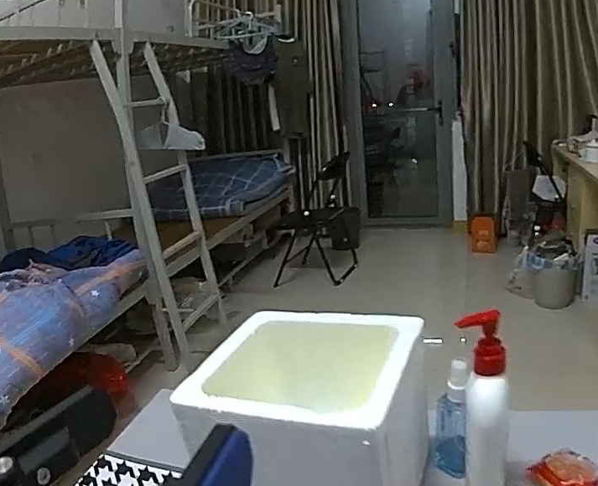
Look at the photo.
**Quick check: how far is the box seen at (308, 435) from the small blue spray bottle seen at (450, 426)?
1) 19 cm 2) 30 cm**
1

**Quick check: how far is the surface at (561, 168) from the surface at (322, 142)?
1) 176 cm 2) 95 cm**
1

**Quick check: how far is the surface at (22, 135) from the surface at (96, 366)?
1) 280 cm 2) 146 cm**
2

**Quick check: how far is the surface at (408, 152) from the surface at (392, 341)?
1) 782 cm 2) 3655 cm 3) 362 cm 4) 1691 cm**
3

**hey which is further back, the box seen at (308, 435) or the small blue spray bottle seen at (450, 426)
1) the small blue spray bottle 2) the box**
1

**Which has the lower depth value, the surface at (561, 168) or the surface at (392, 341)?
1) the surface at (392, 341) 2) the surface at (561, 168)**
1

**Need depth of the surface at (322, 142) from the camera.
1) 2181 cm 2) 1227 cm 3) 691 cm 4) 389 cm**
4

